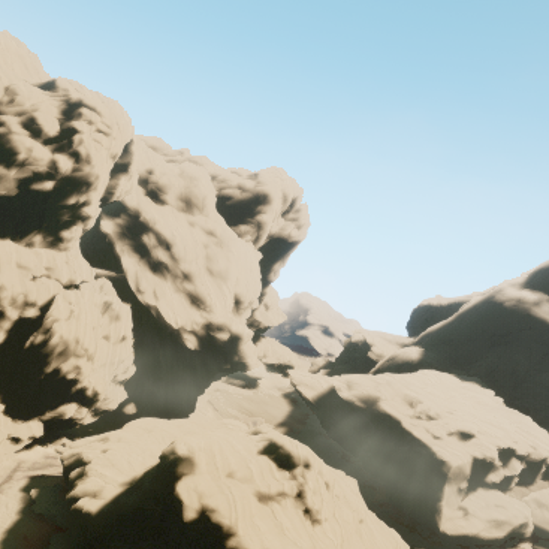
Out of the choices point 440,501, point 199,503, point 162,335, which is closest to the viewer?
point 199,503

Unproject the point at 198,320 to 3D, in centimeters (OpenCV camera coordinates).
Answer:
(-1100, 694, 6757)

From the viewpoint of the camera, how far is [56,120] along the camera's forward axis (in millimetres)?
51842

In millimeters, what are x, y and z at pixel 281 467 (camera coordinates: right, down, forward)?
(515, 14242, 33477)

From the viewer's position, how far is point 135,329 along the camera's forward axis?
64503 mm

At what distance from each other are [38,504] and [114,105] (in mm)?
45084

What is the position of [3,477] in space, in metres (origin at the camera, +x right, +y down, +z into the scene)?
(-24.36, 18.29, 39.82)

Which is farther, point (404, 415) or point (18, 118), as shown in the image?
point (404, 415)

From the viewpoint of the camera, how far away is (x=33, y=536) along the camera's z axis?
3230 centimetres

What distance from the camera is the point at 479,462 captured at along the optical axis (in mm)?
56801

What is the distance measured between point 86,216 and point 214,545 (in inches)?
1485

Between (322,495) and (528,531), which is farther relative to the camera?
(528,531)

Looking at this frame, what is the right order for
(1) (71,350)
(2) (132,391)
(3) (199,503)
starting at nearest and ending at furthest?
(3) (199,503)
(1) (71,350)
(2) (132,391)

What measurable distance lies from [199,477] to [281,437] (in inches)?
301

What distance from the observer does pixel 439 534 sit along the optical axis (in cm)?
4982

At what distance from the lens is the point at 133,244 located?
7283cm

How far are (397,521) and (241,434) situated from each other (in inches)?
1096

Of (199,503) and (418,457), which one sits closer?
(199,503)

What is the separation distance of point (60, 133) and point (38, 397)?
27.5 m

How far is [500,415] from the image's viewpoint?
67.0m

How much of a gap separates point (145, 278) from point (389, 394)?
38.3 m

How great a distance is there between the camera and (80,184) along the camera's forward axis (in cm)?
5093

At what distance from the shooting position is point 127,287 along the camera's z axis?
68.6m
